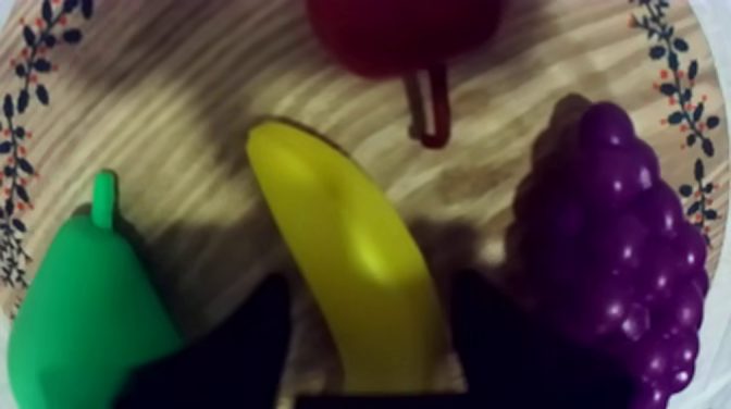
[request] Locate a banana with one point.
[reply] (348, 250)
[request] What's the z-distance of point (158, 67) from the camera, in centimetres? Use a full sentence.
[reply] The camera is separated from point (158, 67) by 11.1 centimetres.
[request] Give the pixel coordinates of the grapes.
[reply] (620, 239)
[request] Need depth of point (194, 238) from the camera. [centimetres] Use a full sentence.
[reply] By my estimate, point (194, 238) is 13.1 centimetres from the camera.
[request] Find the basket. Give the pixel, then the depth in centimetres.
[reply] No basket in view, so I can't say.
